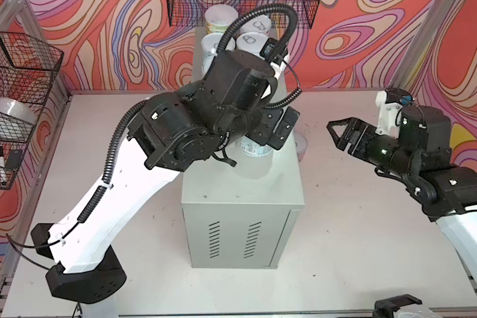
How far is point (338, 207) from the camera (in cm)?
95.6
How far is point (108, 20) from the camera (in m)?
1.062
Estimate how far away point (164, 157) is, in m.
0.371
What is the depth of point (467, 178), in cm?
49.5
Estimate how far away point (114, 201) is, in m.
0.394
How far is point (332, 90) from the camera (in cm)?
128.5
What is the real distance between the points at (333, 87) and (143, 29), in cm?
71.0
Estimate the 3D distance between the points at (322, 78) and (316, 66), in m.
0.067
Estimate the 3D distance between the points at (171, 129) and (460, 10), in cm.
99.5
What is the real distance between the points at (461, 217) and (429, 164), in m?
0.092
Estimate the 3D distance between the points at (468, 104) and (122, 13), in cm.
100.5
